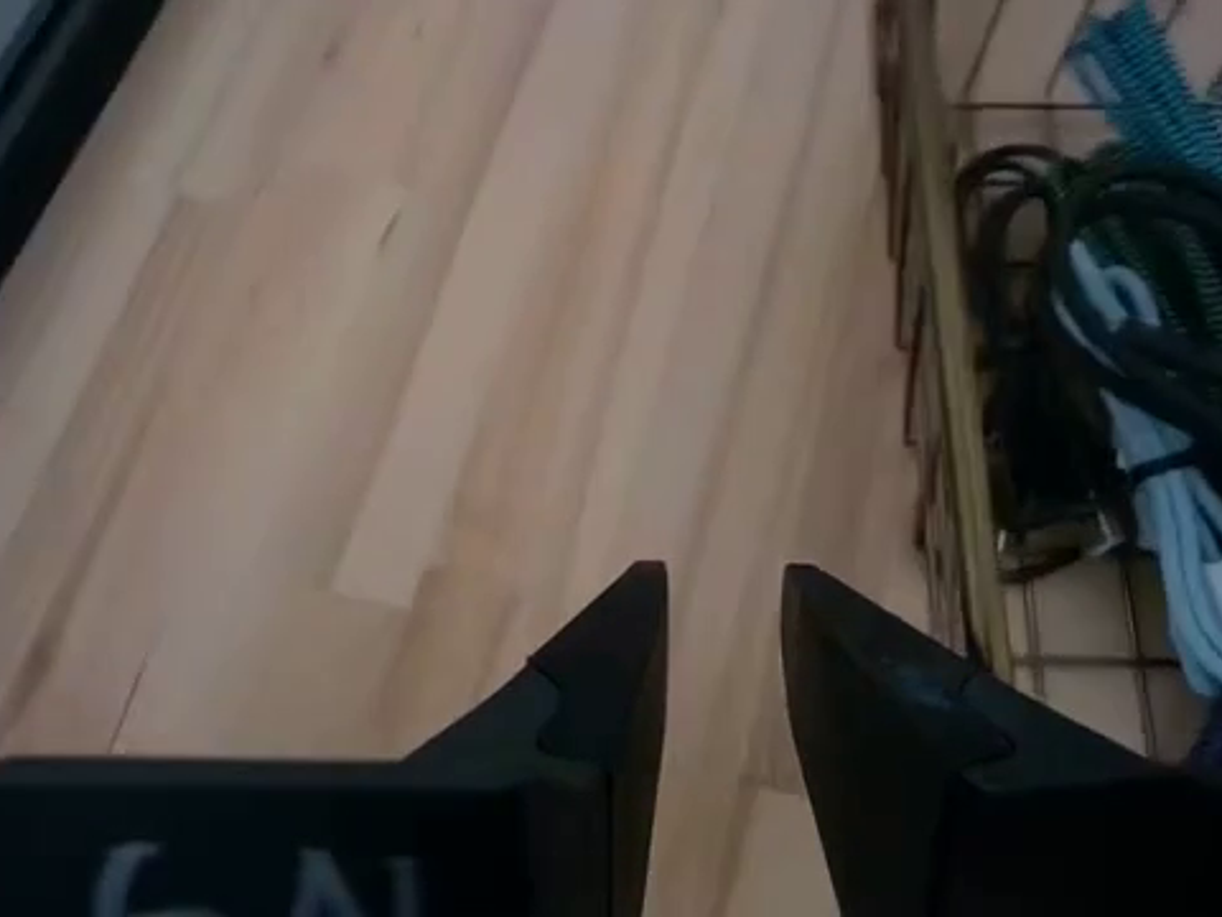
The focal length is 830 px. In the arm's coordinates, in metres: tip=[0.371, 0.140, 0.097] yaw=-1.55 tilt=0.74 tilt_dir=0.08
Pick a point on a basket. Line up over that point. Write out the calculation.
Basket: pixel (976, 85)
Spot straight below the gripper: (726, 704)
Gap right in the picture ≈ 0.086 m
Gap up in the picture ≈ 0.192 m
Picture right, in the arm's axes = (cos(yaw), sin(yaw)) = (cos(-1.55), sin(-1.55)) = (0.021, -1.000)
Picture up, in the arm's axes = (-sin(yaw), cos(yaw)) = (1.000, 0.021)
Move = gap right × picture right + gap up × picture up = 0.086 × (0.021, -1.000) + 0.192 × (1.000, 0.021) = (0.194, -0.082) m
Target = tip + move = (0.371, 0.140) + (0.194, -0.082) = (0.565, 0.058) m
Length of the move = √(0.194² + (-0.082)²) = 0.211 m
Lined up before the move (within 0.02 m)? 0.211 ≥ 0.02, so no
